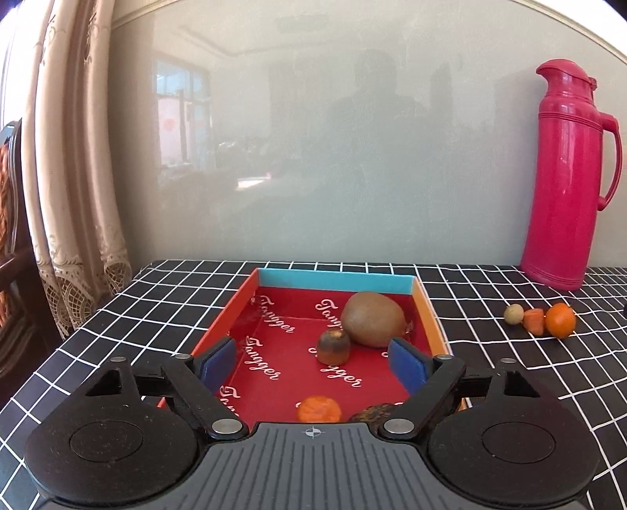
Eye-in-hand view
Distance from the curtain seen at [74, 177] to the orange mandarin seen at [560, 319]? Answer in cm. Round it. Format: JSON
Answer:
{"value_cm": 80}
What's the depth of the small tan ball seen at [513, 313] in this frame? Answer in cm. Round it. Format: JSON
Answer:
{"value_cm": 28}
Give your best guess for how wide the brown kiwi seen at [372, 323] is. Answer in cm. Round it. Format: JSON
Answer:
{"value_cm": 6}
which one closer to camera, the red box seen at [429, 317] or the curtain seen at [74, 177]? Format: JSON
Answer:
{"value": "red box"}
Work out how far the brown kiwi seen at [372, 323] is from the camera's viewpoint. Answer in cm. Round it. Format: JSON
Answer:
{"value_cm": 26}
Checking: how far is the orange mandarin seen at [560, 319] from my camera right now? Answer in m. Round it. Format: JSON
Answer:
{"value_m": 0.24}
